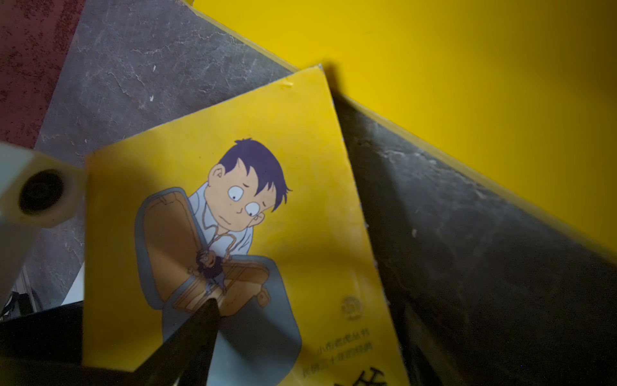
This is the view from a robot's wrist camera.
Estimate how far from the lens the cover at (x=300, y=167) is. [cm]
10.0
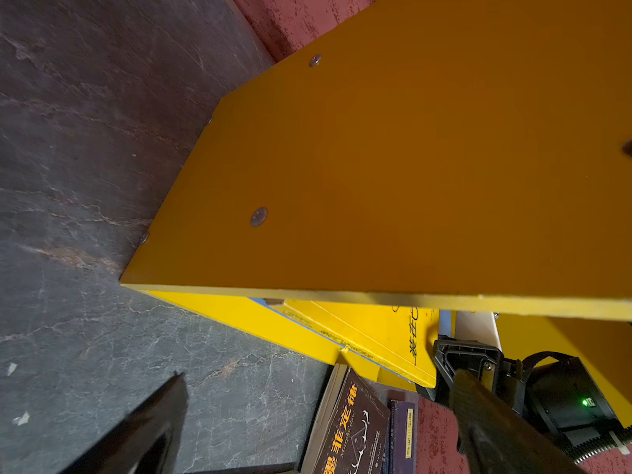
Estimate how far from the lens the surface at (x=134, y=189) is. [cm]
21.7
